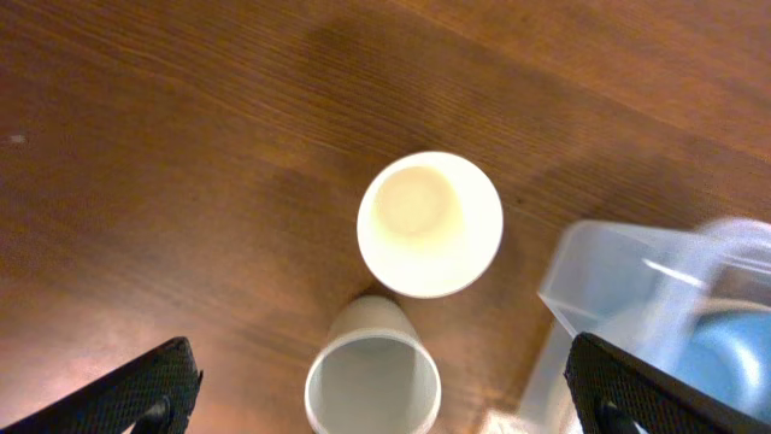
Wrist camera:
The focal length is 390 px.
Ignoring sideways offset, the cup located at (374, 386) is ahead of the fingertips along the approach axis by 12.3 centimeters.
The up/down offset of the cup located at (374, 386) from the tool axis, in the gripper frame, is 15.4 centimeters down.
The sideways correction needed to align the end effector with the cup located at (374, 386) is 0.9 centimeters to the left.
